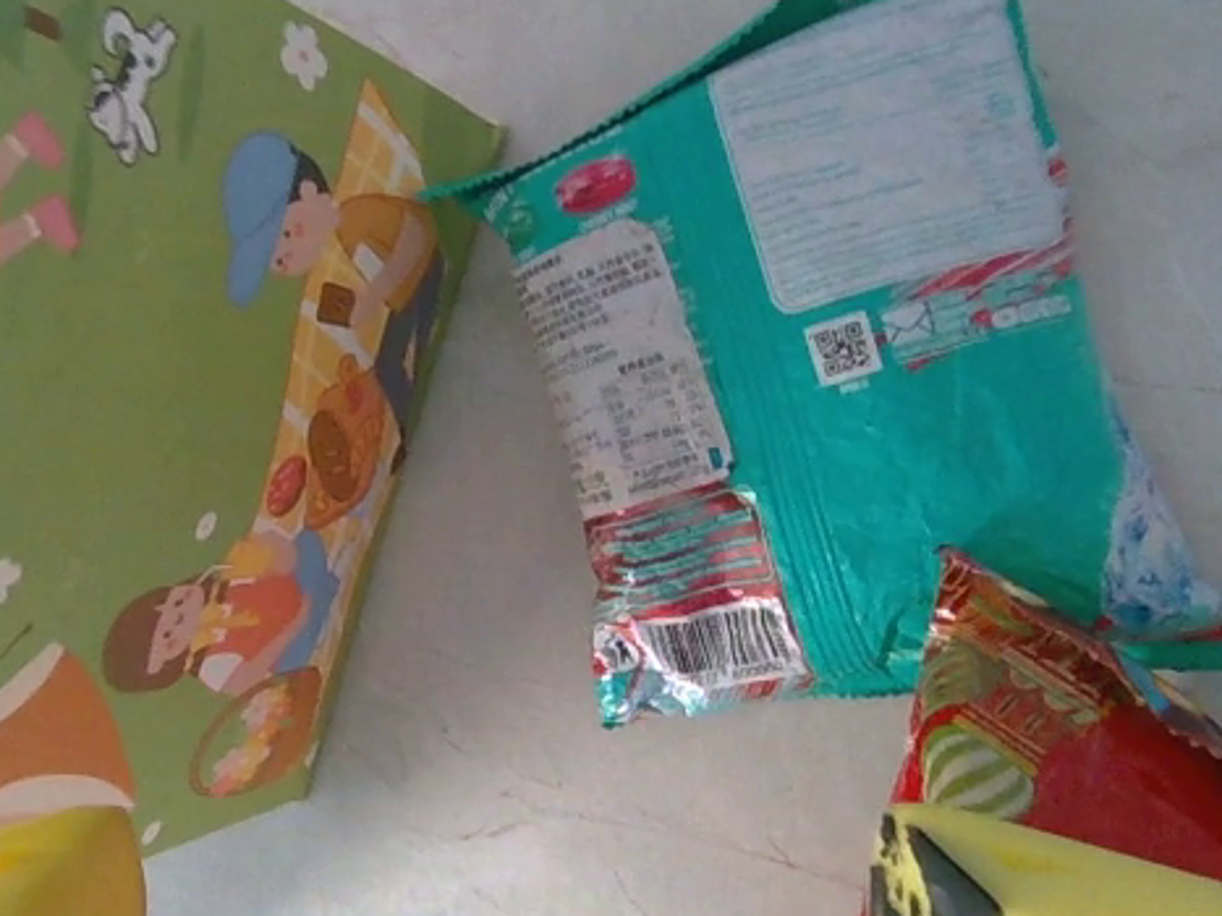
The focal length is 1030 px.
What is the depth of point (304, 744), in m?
0.297
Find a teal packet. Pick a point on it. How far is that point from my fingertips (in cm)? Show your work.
Where the fingertips would meet: at (504, 859), depth: about 9.3 cm
Teal packet: at (841, 365), depth: about 20.1 cm
Ahead = object depth - fingertip depth = 20.1 - 9.3 = 10.8 cm
Right of the fingertips: about 6.8 cm
Down from the fingertips: about -5.6 cm
Total distance = sqrt(ahead^2 + right^2 + down^2) = sqrt(10.8^2 + 6.8^2 + (-5.6)^2) = 13.9 cm
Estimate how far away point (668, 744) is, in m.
0.257
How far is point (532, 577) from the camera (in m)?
0.278
